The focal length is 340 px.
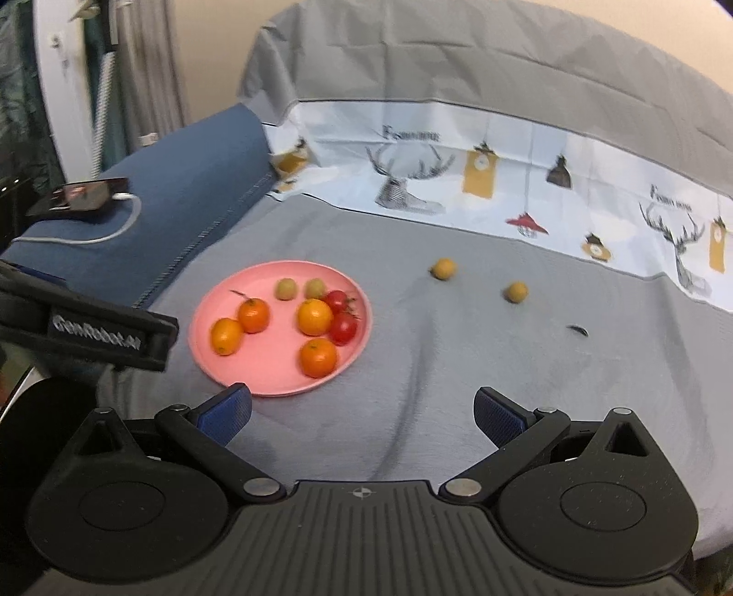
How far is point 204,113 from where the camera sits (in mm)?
900

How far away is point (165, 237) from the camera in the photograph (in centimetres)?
38.8

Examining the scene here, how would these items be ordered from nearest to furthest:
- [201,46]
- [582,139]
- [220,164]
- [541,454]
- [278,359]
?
[541,454]
[278,359]
[220,164]
[582,139]
[201,46]

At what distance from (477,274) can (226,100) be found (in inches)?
36.32

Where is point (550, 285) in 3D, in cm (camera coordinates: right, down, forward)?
(26.7, -3.1, 43.9)

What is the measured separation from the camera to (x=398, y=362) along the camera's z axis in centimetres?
35.0

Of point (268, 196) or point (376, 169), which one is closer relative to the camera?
point (268, 196)

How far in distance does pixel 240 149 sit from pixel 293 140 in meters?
0.119

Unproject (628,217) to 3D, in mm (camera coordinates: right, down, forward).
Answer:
(547, -185, 533)

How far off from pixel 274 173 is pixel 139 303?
1.326 ft

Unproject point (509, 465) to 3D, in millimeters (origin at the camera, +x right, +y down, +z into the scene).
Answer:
(31, 34, 63)

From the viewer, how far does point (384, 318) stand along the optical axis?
401 mm

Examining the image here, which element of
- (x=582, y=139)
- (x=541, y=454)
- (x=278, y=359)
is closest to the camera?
(x=541, y=454)

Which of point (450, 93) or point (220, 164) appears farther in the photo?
point (450, 93)

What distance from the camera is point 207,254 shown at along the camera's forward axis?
445 mm

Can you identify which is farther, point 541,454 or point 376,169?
point 376,169

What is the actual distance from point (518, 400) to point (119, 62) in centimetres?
102.3

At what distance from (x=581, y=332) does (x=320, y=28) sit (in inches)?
28.75

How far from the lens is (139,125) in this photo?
0.671 m

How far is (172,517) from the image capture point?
0.043m

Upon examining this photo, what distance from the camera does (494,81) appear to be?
0.515 meters

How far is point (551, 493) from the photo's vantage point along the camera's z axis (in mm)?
50

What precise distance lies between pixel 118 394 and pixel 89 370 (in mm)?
43
